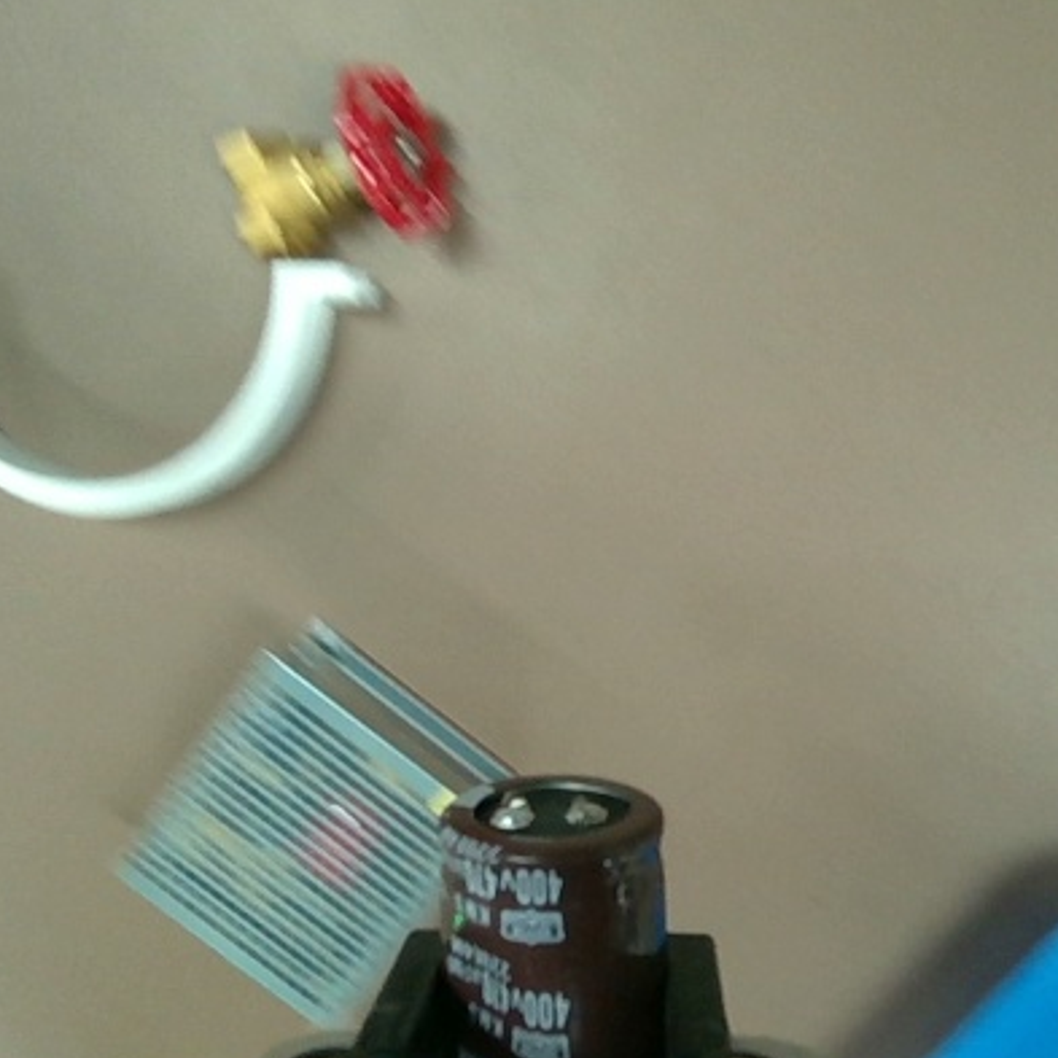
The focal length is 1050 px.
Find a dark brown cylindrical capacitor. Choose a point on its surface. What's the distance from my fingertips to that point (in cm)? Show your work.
Where the fingertips would meet: at (557, 1028), depth ≈ 16.4 cm
Dark brown cylindrical capacitor: at (555, 911), depth ≈ 13.1 cm
Forward = object depth − fingertip depth = 13.1 − 16.4 = -3.3 cm
Right of the fingertips ≈ 0.2 cm
Down from the fingertips ≈ -2.7 cm
Distance = √(forward² + right² + down²) = √((-3.3)² + 0.2² + (-2.7)²) = 4.3 cm
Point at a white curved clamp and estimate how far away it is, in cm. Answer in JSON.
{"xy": [251, 432], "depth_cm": 36.5}
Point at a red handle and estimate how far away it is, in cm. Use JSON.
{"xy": [389, 135], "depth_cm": 32.5}
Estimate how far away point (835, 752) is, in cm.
39.0
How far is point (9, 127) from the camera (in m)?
0.373
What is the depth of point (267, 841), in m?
0.377
